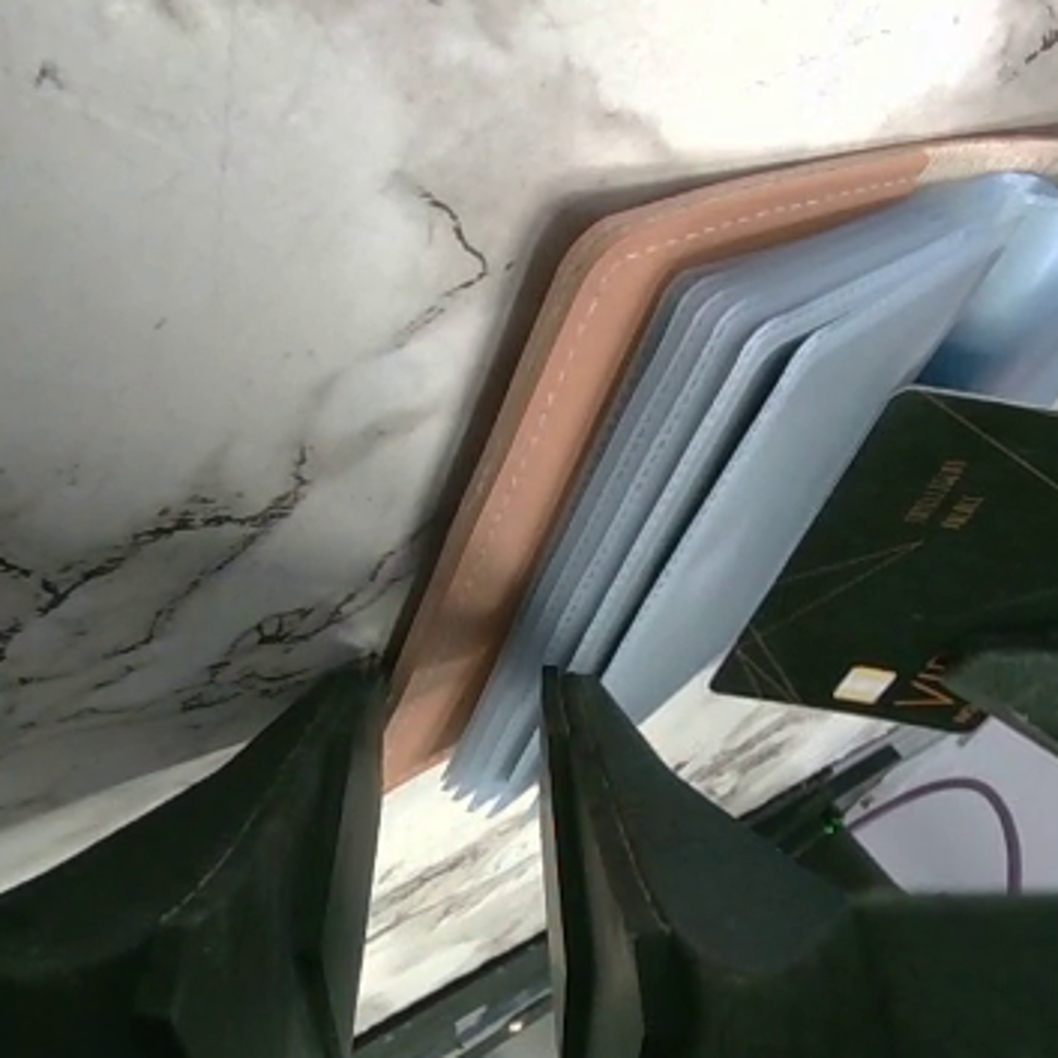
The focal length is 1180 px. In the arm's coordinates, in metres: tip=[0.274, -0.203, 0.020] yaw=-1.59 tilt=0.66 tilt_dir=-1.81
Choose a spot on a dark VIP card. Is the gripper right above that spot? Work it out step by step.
Dark VIP card: at (981, 511)
Spot straight below the gripper: (433, 670)
Offset right in the image ≈ 0.088 m
Offset up in the image ≈ -0.017 m (measured in the arm's xy plane; from this camera angle, the point appears above the landing spot)
Image right, in the arm's axes = (cos(yaw), sin(yaw)) = (cos(-1.59), sin(-1.59)) = (-0.019, -1.000)
Image up, in the arm's axes = (-sin(yaw), cos(yaw)) = (1.000, -0.019)
Move = offset right * image right + offset up * image up = 0.088 * (-0.019, -1.000) + (-0.017) * (1.000, -0.019) = (-0.019, -0.088) m
Target = tip + move = (0.274, -0.203) + (-0.019, -0.088) = (0.255, -0.291) m
Distance to move = sqrt((-0.019)^2 + (-0.088)^2) = 0.090 m
Lined up (within 0.02 m)? 0.090 >= 0.02, so no
